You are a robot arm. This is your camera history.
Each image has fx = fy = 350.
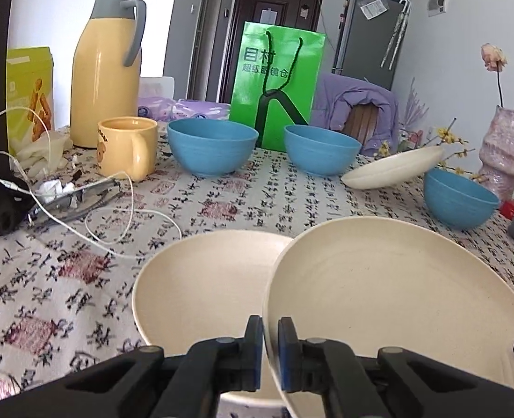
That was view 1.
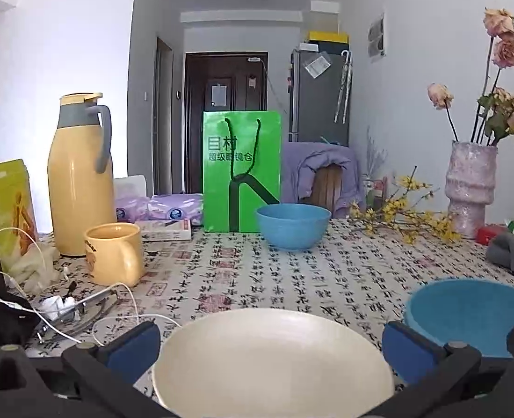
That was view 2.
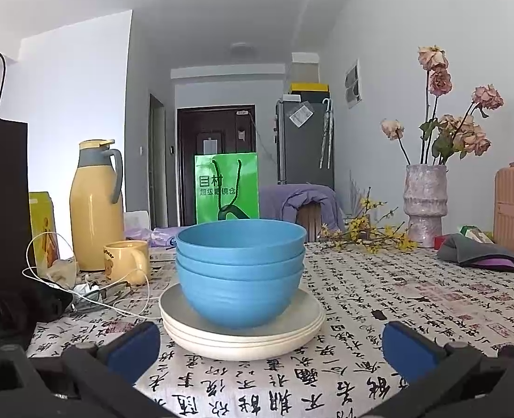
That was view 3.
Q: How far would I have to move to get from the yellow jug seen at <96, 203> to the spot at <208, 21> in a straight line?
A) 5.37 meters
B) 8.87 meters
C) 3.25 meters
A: C)
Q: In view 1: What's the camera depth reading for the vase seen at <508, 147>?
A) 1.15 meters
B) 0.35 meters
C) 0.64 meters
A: C)
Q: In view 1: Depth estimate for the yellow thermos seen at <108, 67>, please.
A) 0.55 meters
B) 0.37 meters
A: A)
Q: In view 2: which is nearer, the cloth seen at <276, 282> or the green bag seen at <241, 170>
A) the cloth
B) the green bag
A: A)
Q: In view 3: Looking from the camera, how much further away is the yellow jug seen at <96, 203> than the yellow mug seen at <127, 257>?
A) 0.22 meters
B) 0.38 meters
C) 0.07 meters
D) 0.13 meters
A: D)
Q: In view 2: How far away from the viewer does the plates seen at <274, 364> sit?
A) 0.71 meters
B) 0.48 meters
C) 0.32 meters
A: C)
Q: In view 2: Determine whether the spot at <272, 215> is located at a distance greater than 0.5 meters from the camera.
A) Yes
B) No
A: A)
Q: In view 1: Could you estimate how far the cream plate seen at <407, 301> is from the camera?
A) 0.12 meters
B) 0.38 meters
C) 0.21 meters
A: C)
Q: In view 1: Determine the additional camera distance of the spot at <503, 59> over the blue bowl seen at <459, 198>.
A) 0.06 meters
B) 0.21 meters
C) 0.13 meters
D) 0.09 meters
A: C)
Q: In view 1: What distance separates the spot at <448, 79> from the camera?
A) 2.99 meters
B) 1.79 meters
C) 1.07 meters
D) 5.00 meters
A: B)
